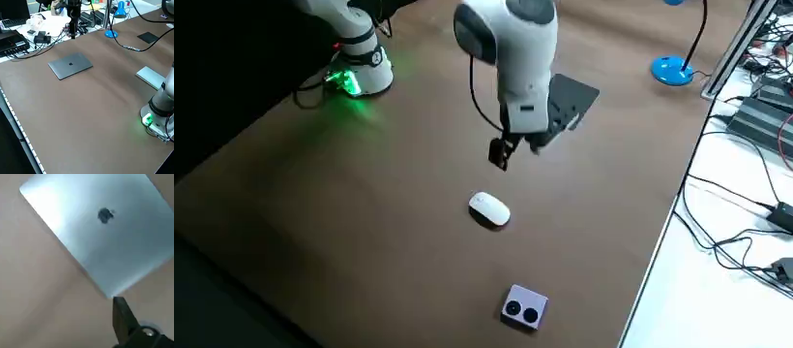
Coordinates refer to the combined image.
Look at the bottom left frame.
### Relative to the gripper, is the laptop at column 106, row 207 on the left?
nope

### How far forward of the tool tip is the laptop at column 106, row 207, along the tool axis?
0.278 m

